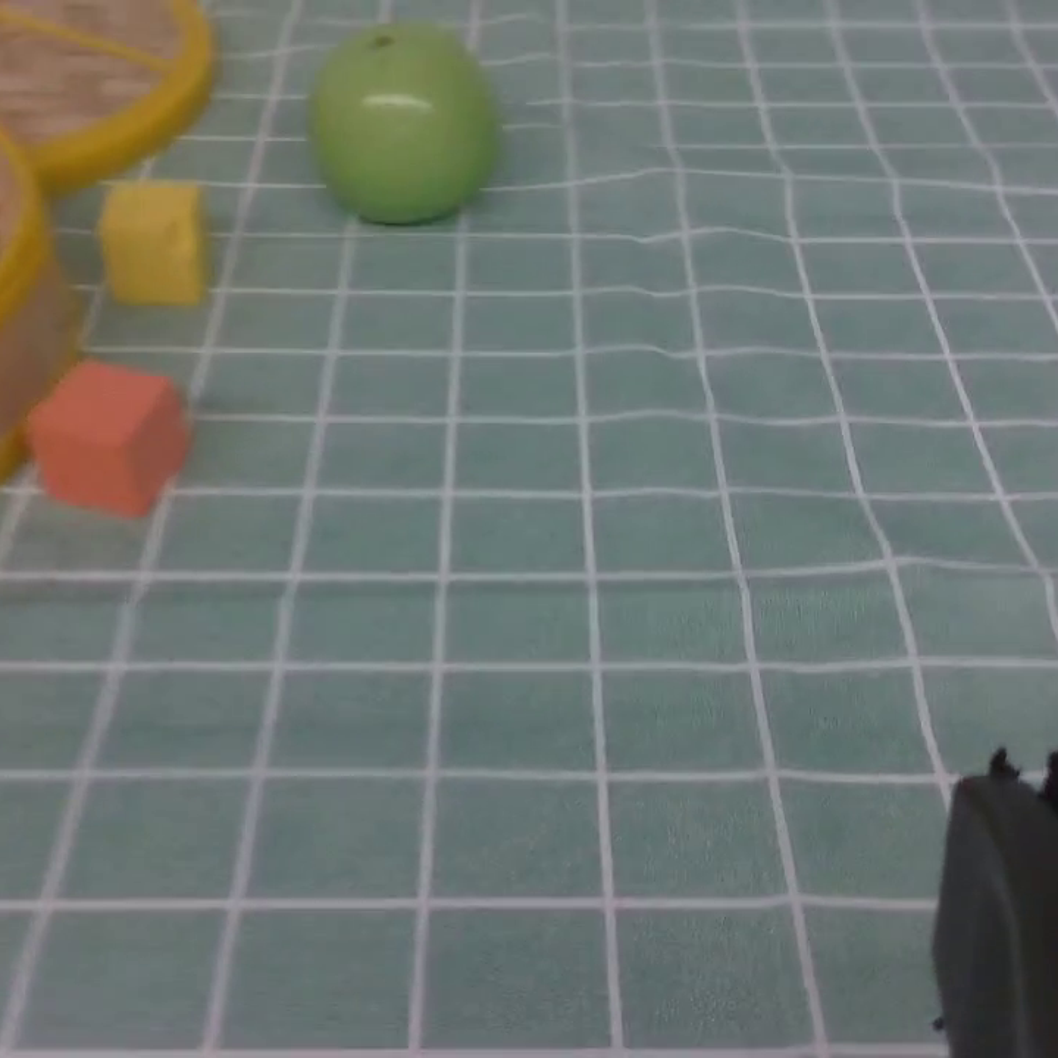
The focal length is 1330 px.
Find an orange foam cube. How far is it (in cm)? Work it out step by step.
Pixel: (109, 431)
Edge pixels: (28, 419), (183, 457)
Apparent span = sqrt((183 - 28)**2 + (457 - 419)**2) = 160 px
Physical span ~ 5.3 cm
Distance = focal length * physical span / apparent span = 1330 * 5.3 / 160 = 44.1 cm
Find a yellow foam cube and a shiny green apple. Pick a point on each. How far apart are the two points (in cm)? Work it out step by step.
Yellow foam cube: pixel (149, 210), depth ~ 53.7 cm
Shiny green apple: pixel (403, 112), depth ~ 54.0 cm
Offset in the image plane ~ 11.0 cm
Depth offset = 54.0 - 53.7 = 0.3 cm
Straight-line distance = sqrt(offset in the image plane**2 + depth offset**2) = sqrt(11.0**2 + 0.3**2) = 11.0 cm
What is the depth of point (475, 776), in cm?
36.3
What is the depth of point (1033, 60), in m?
0.65
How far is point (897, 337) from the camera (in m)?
0.51
